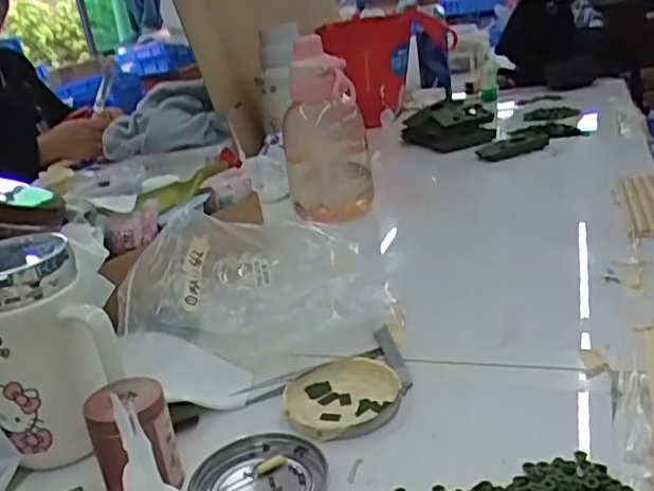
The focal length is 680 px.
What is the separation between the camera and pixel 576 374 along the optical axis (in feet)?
1.514

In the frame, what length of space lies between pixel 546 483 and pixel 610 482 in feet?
0.127

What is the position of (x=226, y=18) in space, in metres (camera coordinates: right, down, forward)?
(-0.150, -0.339, 1.015)

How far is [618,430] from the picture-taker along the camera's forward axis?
0.407m

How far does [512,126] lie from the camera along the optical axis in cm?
117.2

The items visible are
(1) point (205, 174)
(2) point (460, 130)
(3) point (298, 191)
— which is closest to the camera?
(1) point (205, 174)

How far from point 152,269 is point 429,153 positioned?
71.9 centimetres

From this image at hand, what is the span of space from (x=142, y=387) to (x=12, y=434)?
9.8 cm

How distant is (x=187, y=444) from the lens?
0.456m

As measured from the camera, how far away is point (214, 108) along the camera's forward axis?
0.983 meters

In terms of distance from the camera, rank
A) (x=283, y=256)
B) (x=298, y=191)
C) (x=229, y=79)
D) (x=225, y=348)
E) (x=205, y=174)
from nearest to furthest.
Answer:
(x=225, y=348), (x=283, y=256), (x=205, y=174), (x=298, y=191), (x=229, y=79)

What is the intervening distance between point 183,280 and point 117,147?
0.527 meters

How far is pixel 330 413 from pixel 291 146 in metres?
0.466

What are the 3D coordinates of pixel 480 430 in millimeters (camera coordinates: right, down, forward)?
(105, 126, 461)

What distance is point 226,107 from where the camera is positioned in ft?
3.343

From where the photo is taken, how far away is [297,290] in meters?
0.569

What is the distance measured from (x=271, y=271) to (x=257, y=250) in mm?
24

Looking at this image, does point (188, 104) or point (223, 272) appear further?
point (188, 104)

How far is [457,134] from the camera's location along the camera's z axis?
1170 millimetres

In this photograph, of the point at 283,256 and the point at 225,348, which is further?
the point at 283,256

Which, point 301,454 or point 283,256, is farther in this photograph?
point 283,256

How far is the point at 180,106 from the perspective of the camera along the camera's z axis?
1.033 m

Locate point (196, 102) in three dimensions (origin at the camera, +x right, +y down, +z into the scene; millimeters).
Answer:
(-197, -216, 1024)
